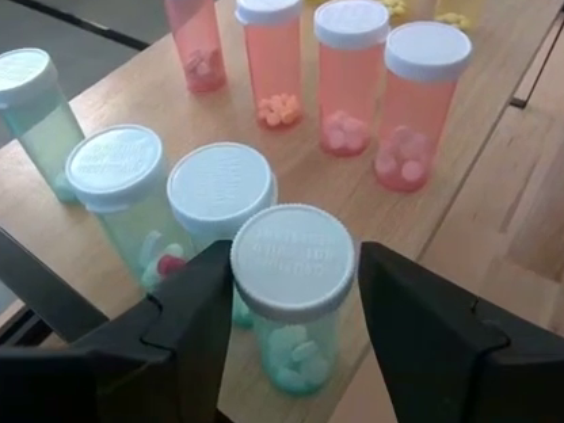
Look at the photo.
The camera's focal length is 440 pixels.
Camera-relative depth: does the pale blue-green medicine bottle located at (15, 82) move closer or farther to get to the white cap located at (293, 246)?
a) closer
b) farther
a)
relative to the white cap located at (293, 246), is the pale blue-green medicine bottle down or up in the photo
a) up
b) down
a)
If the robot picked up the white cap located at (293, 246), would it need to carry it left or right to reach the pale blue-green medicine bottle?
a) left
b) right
a)
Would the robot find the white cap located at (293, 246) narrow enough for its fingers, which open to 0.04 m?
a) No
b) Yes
b)
